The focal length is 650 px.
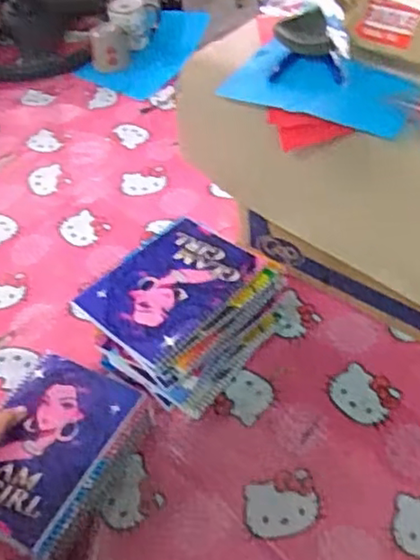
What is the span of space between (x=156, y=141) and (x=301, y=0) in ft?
1.39

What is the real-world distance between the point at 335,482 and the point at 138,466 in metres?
0.23

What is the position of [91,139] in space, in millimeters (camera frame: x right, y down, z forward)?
(-228, -270, 1231)

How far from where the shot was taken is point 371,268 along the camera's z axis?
71.2 cm

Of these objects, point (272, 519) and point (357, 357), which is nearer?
point (272, 519)

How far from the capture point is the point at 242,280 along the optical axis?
80.0 centimetres

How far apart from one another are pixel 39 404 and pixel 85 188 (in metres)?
0.47

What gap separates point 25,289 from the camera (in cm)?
96.5

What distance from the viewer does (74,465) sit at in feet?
2.35

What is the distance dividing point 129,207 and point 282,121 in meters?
0.45

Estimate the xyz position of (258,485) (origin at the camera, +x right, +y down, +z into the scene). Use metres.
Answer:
(0.055, 0.230, 0.745)

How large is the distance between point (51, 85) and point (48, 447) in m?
0.86

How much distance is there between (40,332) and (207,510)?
0.35 metres

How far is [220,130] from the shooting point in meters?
0.78

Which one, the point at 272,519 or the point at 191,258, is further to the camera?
the point at 191,258

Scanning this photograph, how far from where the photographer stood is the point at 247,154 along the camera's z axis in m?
0.76

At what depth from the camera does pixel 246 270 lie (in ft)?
2.65

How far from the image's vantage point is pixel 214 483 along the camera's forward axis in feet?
2.46

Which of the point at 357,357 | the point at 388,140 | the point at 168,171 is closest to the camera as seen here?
the point at 388,140

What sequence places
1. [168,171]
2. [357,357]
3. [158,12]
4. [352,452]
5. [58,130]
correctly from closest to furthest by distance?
[352,452]
[357,357]
[168,171]
[58,130]
[158,12]

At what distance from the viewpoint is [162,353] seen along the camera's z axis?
2.435 feet

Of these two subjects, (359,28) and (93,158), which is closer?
(359,28)

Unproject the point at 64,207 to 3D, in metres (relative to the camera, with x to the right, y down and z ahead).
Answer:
(-0.245, -0.122, 1.086)
